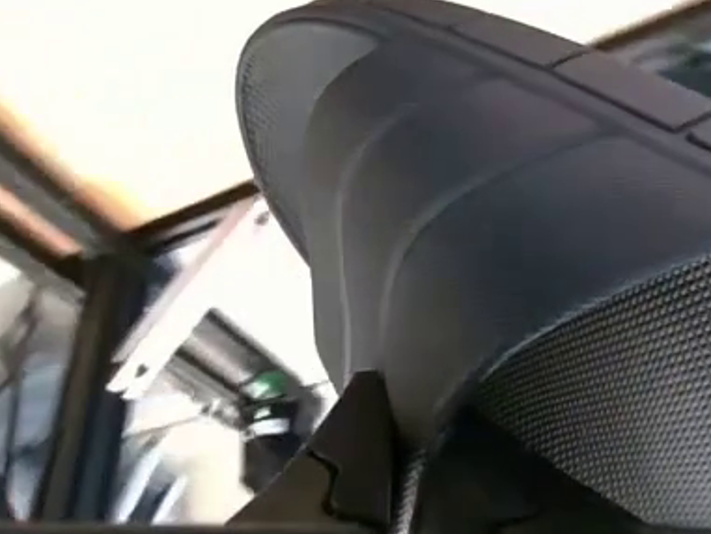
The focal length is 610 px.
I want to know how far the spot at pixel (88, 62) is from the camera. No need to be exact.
~30 cm
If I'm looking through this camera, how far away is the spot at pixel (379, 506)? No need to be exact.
~6 cm
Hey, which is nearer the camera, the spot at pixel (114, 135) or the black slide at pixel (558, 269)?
the black slide at pixel (558, 269)
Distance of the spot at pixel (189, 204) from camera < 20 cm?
no
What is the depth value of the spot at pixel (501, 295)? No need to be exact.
~8 cm
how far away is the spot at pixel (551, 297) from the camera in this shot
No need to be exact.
~8 cm
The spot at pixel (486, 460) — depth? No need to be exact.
~7 cm
